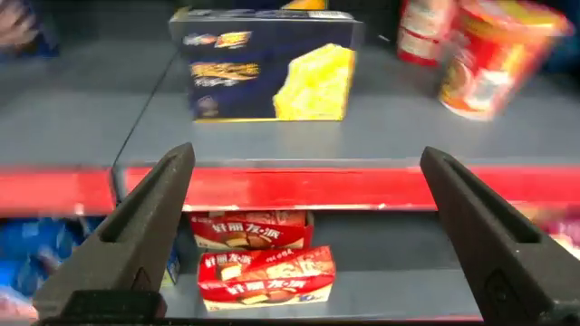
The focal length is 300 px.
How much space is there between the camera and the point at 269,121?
342 mm

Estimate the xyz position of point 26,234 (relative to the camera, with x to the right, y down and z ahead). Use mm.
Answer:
(-460, 130, 515)

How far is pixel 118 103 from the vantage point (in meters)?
0.353

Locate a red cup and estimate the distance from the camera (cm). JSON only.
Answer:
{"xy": [489, 59], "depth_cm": 30.7}

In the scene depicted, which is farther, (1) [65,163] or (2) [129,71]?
(2) [129,71]

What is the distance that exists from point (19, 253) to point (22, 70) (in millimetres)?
309

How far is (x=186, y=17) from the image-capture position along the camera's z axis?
0.270 metres

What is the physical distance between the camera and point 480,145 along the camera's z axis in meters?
0.319

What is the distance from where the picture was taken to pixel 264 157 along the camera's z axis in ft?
0.969

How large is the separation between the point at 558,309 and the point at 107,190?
12.53 inches

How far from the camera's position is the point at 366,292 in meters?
0.613

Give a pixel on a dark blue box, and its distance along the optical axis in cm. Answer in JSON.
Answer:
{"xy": [267, 65], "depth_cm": 30.3}

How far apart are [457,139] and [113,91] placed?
1.341ft

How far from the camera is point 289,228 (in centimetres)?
58.6

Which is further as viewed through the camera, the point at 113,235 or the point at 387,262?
the point at 387,262

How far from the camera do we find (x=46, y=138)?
30.1 cm

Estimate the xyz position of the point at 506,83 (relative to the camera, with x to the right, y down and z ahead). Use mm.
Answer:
(230, -81, 321)

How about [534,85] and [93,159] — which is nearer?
[93,159]

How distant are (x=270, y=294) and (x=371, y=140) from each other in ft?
1.233
